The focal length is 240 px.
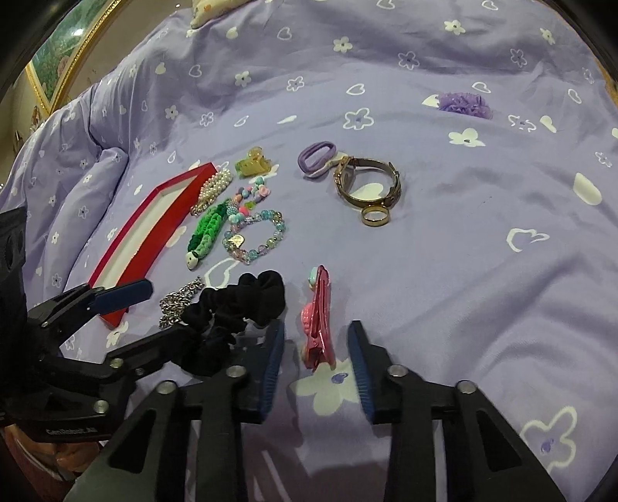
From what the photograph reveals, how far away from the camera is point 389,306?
12.6 cm

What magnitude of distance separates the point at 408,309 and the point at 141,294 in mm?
194

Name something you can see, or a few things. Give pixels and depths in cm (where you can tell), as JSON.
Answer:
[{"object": "gold ring", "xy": [376, 216]}, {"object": "pastel bead string", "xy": [251, 197]}, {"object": "pink hair clip", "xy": [319, 321], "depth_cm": 12.5}, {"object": "watch", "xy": [367, 182], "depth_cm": 20.8}, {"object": "purple ruffled scrunchie", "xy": [466, 103], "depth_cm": 20.1}, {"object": "purple hair tie", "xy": [315, 156]}]

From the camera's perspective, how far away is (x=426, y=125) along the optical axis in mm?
227

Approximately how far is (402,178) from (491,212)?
0.085 meters

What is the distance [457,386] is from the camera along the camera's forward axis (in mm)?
67

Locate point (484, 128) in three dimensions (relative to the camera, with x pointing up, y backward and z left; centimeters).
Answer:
(15.8, -18.8, -19.7)

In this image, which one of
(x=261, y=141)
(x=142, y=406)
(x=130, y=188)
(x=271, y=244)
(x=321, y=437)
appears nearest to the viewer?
(x=142, y=406)

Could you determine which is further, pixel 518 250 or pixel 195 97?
pixel 195 97

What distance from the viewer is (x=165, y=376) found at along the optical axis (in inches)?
5.33

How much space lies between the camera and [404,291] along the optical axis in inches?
5.11

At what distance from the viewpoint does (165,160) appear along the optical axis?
0.518 meters

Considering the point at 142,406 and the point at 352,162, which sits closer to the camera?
the point at 142,406

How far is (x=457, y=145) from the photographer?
0.638 feet

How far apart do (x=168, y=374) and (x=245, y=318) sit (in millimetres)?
82

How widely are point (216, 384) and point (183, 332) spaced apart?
2.60 inches

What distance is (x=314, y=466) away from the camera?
83 mm

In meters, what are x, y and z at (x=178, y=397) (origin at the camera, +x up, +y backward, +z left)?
(-0.044, -0.061, 0.045)
